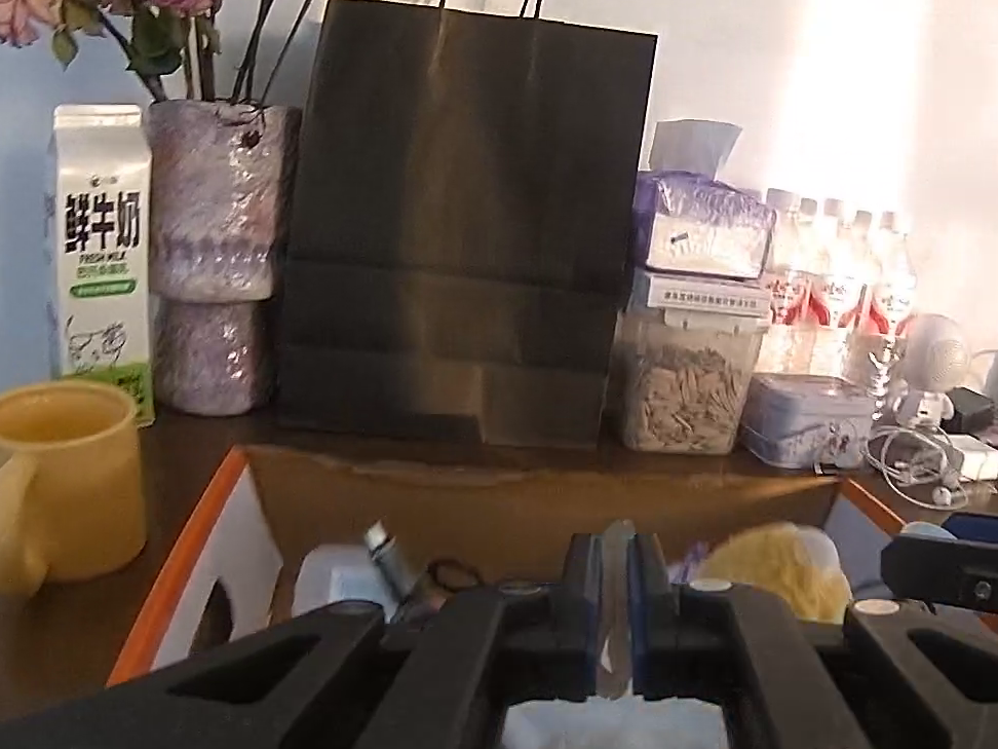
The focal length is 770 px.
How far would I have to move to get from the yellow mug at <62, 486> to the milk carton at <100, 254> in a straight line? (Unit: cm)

roughly 22.4 centimeters

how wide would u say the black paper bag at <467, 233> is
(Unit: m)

roughly 0.260 meters

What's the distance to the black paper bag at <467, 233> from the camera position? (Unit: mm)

roughly 562 millimeters

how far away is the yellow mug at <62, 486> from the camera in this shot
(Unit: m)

roughly 0.291 meters

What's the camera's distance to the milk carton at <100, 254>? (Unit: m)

roughly 0.443 meters

